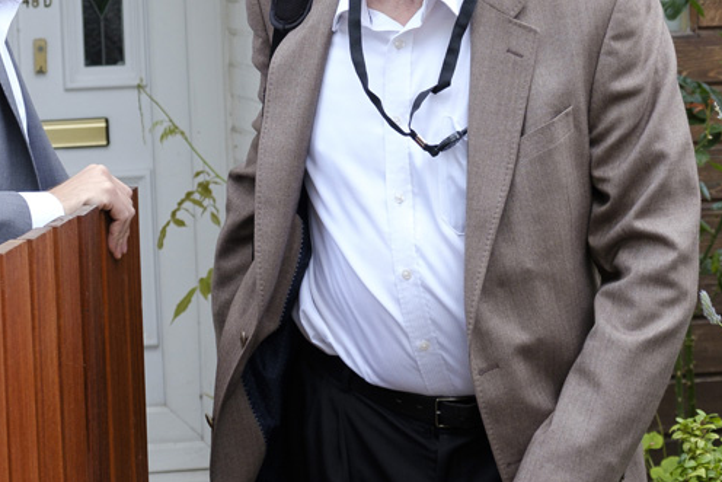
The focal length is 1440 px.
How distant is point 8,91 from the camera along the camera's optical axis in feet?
6.67

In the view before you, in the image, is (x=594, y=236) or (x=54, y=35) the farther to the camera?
(x=54, y=35)

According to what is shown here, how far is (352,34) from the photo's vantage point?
210cm

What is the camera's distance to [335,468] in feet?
7.18

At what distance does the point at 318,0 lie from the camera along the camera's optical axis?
2.19m

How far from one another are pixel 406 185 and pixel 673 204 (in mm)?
376

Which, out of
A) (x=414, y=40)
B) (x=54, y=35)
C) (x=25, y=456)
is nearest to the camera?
(x=25, y=456)

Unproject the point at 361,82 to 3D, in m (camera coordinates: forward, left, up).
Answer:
(2.07, 0.00, 0.23)

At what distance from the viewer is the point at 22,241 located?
1721mm

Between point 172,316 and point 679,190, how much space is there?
272 cm

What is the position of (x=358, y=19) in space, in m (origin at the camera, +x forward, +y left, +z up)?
(2.12, 0.00, 0.33)

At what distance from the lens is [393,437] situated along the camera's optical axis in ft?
6.94

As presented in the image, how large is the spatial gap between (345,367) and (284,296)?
15cm

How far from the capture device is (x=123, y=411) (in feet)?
7.58

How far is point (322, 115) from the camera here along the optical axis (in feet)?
7.00

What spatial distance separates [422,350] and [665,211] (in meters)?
0.40

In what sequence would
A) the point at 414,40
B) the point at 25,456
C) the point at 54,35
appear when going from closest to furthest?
the point at 25,456, the point at 414,40, the point at 54,35

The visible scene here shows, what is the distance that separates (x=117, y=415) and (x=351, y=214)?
49 cm

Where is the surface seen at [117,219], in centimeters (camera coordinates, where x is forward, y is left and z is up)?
(222, 36, 3)

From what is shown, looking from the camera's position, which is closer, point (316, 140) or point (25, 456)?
point (25, 456)

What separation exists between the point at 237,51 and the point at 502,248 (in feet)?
7.86

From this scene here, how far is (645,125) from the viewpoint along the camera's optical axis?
6.28ft
